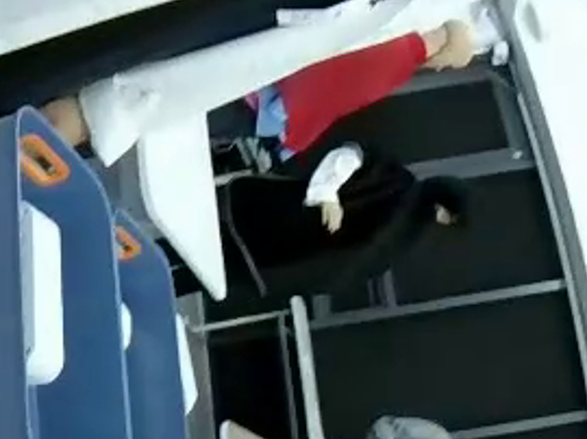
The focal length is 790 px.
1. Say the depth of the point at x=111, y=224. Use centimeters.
I'd say 71.5 cm.
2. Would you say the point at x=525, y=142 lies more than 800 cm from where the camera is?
no
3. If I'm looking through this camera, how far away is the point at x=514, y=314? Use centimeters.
496.5 cm from the camera.
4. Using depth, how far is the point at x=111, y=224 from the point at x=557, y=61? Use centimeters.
About 507.1 cm apart.
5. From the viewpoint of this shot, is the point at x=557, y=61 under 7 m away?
yes
